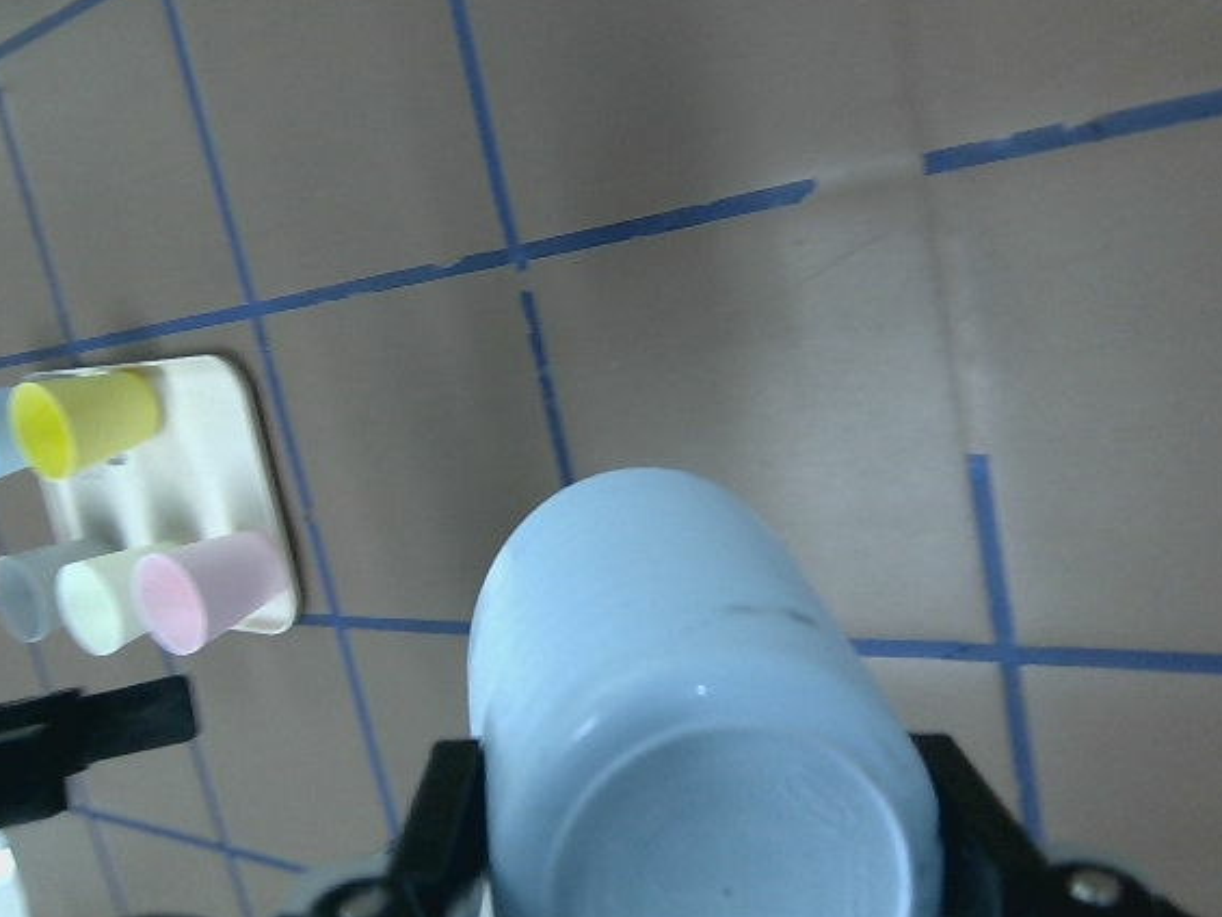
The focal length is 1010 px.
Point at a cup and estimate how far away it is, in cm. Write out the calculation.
Pixel: (72, 420)
Endpoints: (72, 375), (100, 459)
Span in pixels = √((100 - 72)² + (459 - 375)²) = 89 px
Real span ≈ 6.6 cm
Distance from the camera = focal length · real span / span in pixels = 1010 · 6.6 / 89 = 74.9 cm
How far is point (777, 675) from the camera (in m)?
0.12
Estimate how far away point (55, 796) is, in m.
0.25
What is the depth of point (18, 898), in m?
1.25
